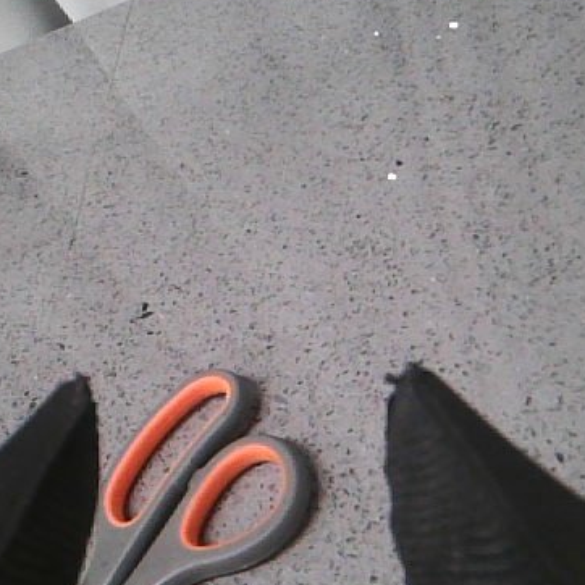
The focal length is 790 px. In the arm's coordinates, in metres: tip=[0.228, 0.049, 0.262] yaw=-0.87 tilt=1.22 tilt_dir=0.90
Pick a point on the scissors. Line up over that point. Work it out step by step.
Scissors: at (152, 553)
Where the gripper would land: below the picture
Gap right in the picture ≈ -0.107 m
Gap up in the picture ≈ 0.055 m
Picture right, in the arm's axes = (cos(yaw), sin(yaw)) = (cos(-0.87), sin(-0.87)) = (0.645, -0.764)
Picture up, in the arm's axes = (-sin(yaw), cos(yaw)) = (0.764, 0.645)
Move = gap right × picture right + gap up × picture up = -0.107 × (0.645, -0.764) + 0.055 × (0.764, 0.645) = (-0.027, 0.117) m
Target = tip + move = (0.228, 0.049) + (-0.027, 0.117) = (0.201, 0.166) m
Distance to move = √((-0.027)² + 0.117²) = 0.120 m
Lined up to begin with (within 0.02 m)? 0.120 ≥ 0.02, so no
